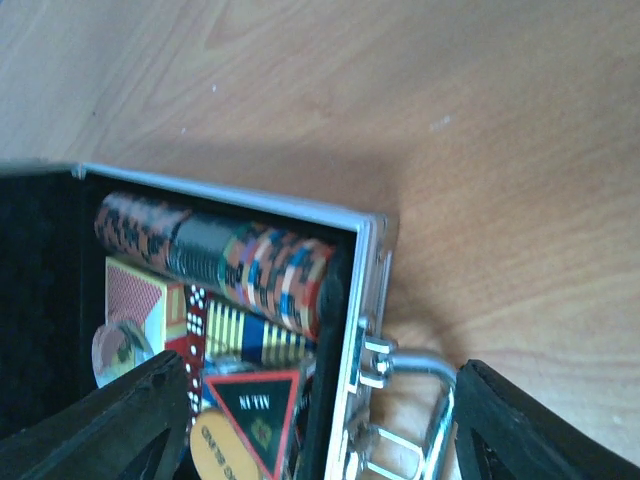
Question: Tell which is farther away: the surface at (x=357, y=178) or the surface at (x=488, y=313).
Answer: surface at (x=357, y=178)

Question: How far back from the lens is the surface at (x=521, y=291), in cm?
Answer: 14.7

Question: Depth estimate for the surface at (x=635, y=346), please. Answer in cm.
Answer: 13.0

Question: How far into the scene is the surface at (x=46, y=369), counting from the camera, in cm?
Answer: 26.4

Question: Estimate depth: the surface at (x=586, y=362). Answer in cm.
Answer: 13.8

Question: The surface at (x=416, y=219): less than 40 centimetres from camera?
Answer: Yes.

Question: What's the 3D distance the surface at (x=586, y=362) to the surface at (x=416, y=219), in cm?
Answer: 8.0

